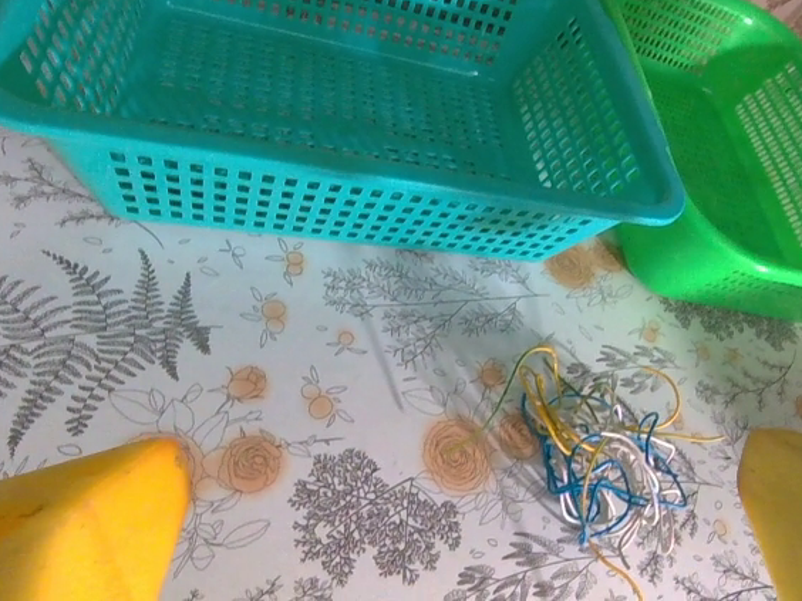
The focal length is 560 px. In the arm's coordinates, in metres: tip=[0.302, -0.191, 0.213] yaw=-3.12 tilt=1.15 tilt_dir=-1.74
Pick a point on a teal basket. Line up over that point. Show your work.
Teal basket: at (407, 83)
Spot straight below the gripper: (292, 599)
Offset right in the picture: about 0.030 m
Offset up in the picture: about 0.361 m
Picture right, in the arm's axes = (cos(yaw), sin(yaw)) = (cos(-3.12), sin(-3.12)) = (-1.000, -0.022)
Picture up, in the arm's axes = (-sin(yaw), cos(yaw)) = (0.022, -1.000)
Move = offset right * picture right + offset up * picture up = 0.030 * (-1.000, -0.022) + 0.361 * (0.022, -1.000) = (-0.022, -0.362) m
Goal = tip + move = (0.302, -0.191) + (-0.022, -0.362) = (0.280, -0.553) m
Length of the move = sqrt((-0.022)^2 + (-0.362)^2) = 0.363 m
Lined up to begin with (within 0.02 m)? 0.363 >= 0.02, so no
